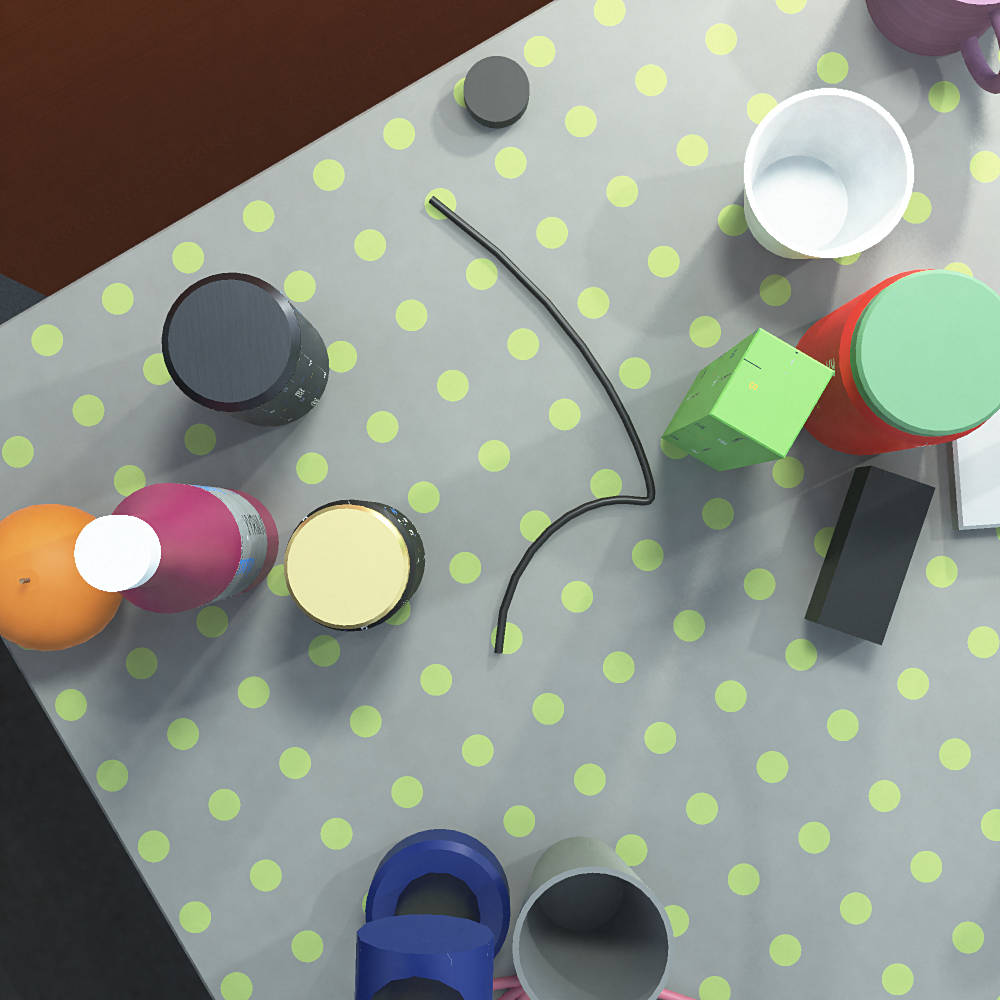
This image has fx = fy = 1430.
From the viewpoint of this photo, the cup @ (826, 175) is 793 millimeters away.
From the viewpoint of this photo, the point at (952, 372) is 651 millimeters away.
From the viewpoint of this photo, the bottle @ (179, 547) is 612 millimeters away.
From the viewpoint of this photo, the block @ (869, 553) is 762 millimeters away.
From the viewpoint of this photo, the point at (864, 234) is 744 millimeters away.
